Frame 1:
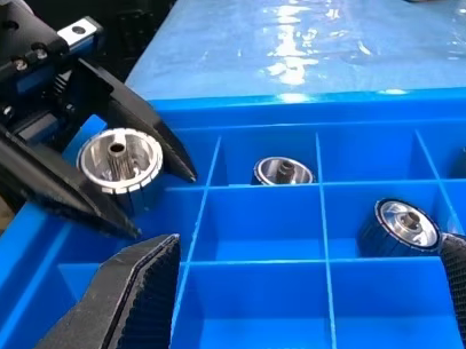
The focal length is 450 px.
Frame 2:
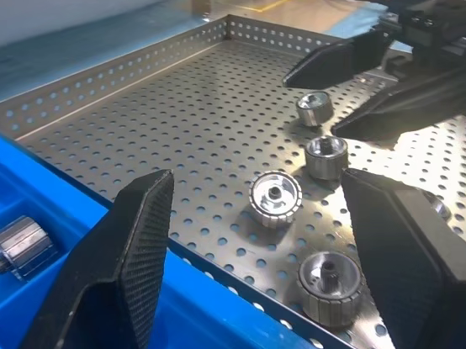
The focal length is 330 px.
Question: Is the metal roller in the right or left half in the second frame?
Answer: right

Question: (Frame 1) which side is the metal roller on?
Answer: left

